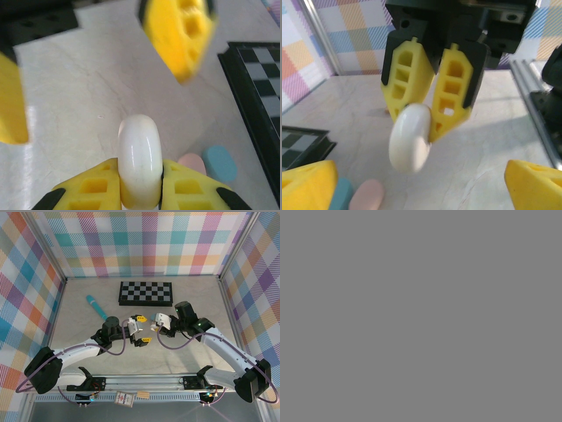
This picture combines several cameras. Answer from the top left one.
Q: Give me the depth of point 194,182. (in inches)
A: From where the picture was taken, point 194,182 is about 2.7 inches away.
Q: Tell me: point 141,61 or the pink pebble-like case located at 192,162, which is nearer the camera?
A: Between point 141,61 and the pink pebble-like case located at 192,162, the lens is nearest to the pink pebble-like case located at 192,162.
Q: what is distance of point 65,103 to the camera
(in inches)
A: Point 65,103 is at a depth of 11.8 inches.
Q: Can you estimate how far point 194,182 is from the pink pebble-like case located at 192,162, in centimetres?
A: Going straight from the pink pebble-like case located at 192,162 to point 194,182 covers 22.2 centimetres.
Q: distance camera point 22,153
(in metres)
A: Relative to the camera, point 22,153 sits at a depth of 0.256 metres.
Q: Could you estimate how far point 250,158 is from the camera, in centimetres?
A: The estimated depth of point 250,158 from the camera is 31.7 centimetres.
